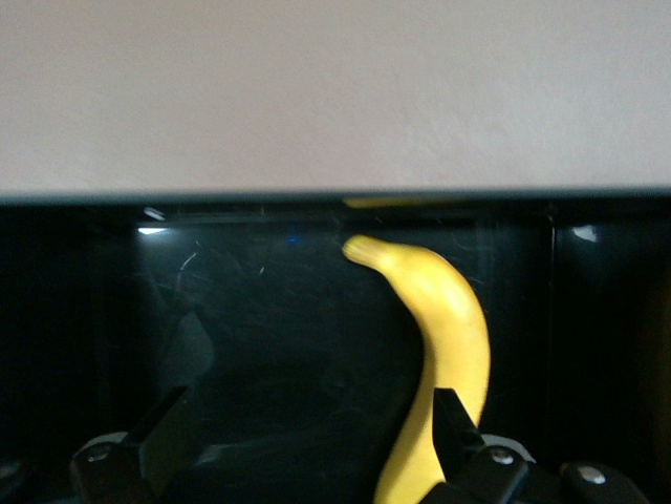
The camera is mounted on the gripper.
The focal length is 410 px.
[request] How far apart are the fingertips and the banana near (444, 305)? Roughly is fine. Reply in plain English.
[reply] It measures 4 inches.
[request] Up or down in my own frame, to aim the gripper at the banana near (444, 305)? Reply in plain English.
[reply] Move up.
